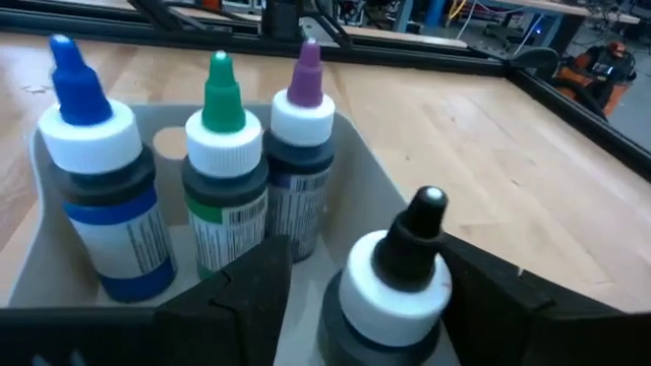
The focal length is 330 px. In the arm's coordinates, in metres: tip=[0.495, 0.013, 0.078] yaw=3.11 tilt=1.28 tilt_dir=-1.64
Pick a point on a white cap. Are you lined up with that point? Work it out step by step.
White cap: pixel (94, 148)
Spot straight below the gripper: (327, 351)
Error right in the image: about -0.092 m
Error up in the image: about 0.018 m
Image right, in the arm's axes = (cos(yaw), sin(yaw)) = (cos(3.11), sin(3.11)) = (-1.000, 0.032)
Image up, in the arm's axes = (-sin(yaw), cos(yaw)) = (-0.032, -1.000)
Move = error right * image right + error up * image up = -0.092 * (-1.000, 0.032) + 0.018 * (-0.032, -1.000) = (0.091, -0.021) m
Target = tip + move = (0.495, 0.013) + (0.091, -0.021) = (0.586, -0.008) m
Length of the move = sqrt(0.091^2 + (-0.021)^2) = 0.093 m
Lined up (within 0.02 m)? 0.093 >= 0.02, so no
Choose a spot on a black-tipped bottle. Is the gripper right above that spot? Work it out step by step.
Black-tipped bottle: pixel (378, 326)
Spot straight below the gripper: (327, 351)
Error right in the image: about 0.001 m
Error up in the image: about -0.034 m (as if seen from straight overhead; perspective puts the point's pixel above the landing spot)
Image right, in the arm's axes = (cos(yaw), sin(yaw)) = (cos(3.11), sin(3.11)) = (-1.000, 0.032)
Image up, in the arm's axes = (-sin(yaw), cos(yaw)) = (-0.032, -1.000)
Move = error right * image right + error up * image up = 0.001 * (-1.000, 0.032) + (-0.034) * (-0.032, -1.000) = (0.000, 0.034) m
Target = tip + move = (0.495, 0.013) + (0.000, 0.034) = (0.495, 0.047) m
Length of the move = sqrt(0.000^2 + 0.034^2) = 0.034 m
Lined up (within 0.02 m)? 0.034 >= 0.02, so no
